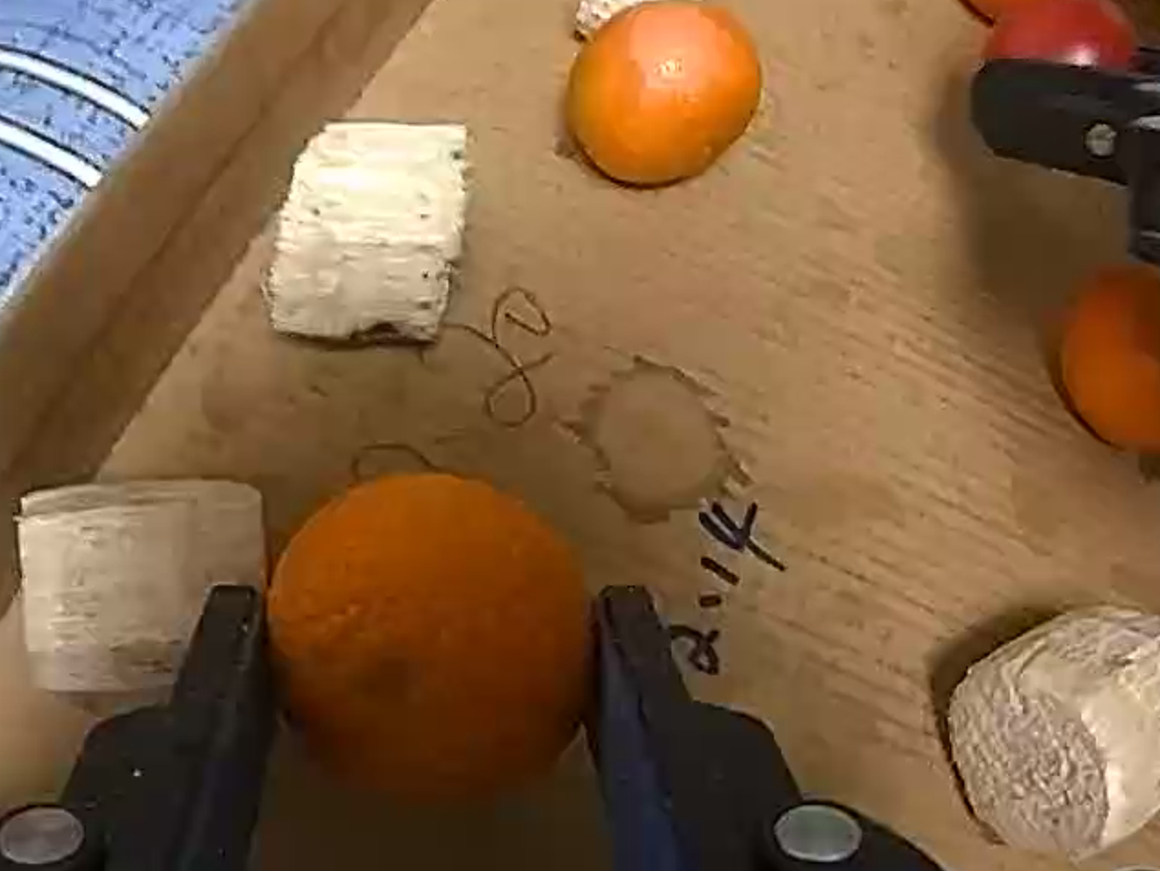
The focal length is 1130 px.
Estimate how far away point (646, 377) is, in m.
0.176
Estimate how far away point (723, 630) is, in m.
0.154
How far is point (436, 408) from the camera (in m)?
0.168
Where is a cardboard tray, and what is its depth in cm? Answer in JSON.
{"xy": [798, 343], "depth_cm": 18.3}
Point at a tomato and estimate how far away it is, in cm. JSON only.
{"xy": [1073, 30], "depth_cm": 18.3}
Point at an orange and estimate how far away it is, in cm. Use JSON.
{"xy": [421, 615], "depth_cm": 10.7}
